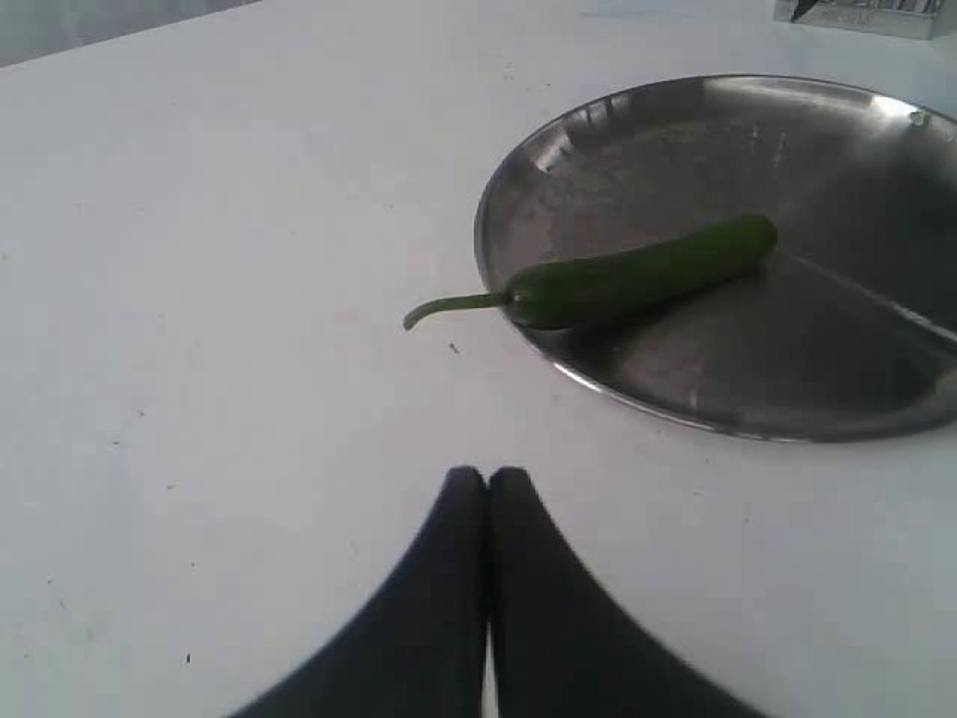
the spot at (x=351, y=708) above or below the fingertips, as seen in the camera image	below
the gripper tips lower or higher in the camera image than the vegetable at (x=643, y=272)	lower
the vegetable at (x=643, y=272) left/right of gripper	right
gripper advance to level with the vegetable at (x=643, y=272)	0.189m
